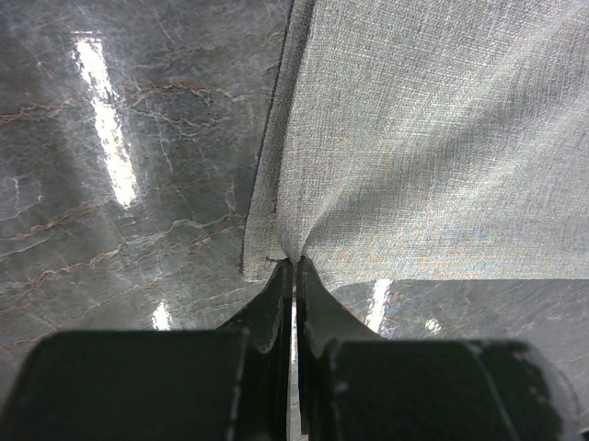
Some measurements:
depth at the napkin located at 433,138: 16cm.
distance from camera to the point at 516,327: 27cm.
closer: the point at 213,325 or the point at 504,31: The point at 504,31.
